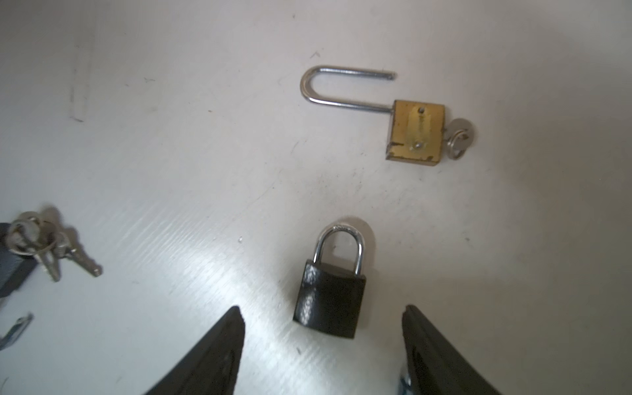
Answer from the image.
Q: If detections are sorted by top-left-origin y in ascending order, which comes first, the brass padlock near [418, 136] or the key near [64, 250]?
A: The brass padlock
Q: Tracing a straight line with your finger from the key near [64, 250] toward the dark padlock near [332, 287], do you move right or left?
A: Right
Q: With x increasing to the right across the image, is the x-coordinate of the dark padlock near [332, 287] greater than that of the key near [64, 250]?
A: Yes
